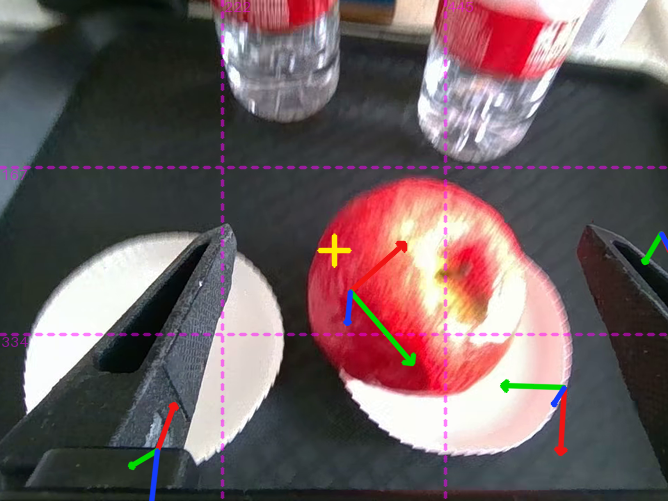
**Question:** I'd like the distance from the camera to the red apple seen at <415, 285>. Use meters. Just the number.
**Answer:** 0.13

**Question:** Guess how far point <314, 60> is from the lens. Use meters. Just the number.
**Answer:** 0.25

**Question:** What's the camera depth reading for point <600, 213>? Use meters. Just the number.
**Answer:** 0.24

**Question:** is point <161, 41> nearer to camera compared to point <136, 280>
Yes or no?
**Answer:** No

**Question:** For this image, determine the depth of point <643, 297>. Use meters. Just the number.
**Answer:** 0.09

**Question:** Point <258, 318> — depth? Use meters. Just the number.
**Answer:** 0.21

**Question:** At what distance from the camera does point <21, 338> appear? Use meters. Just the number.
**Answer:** 0.22

